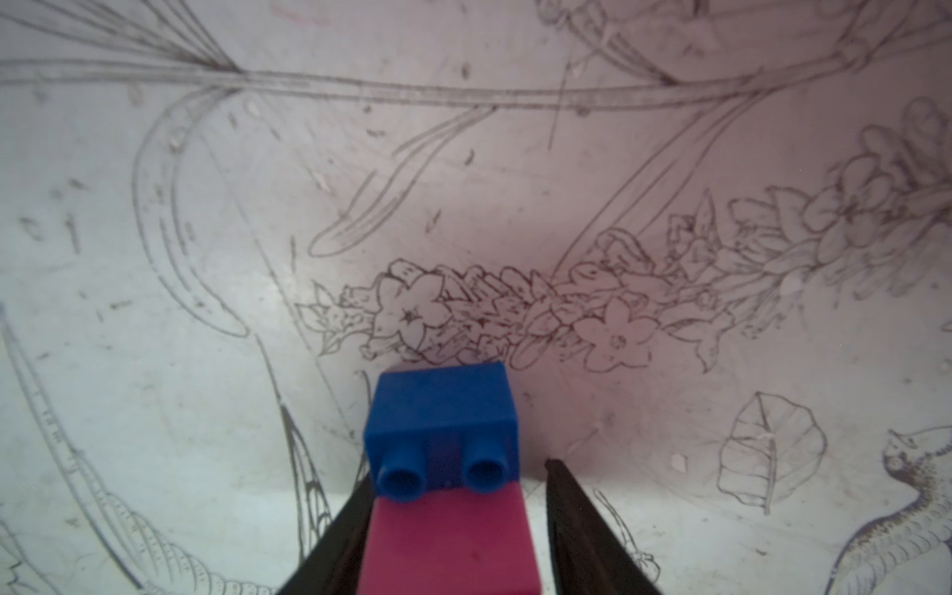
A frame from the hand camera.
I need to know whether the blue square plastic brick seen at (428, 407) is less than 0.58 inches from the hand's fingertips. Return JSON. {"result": false}
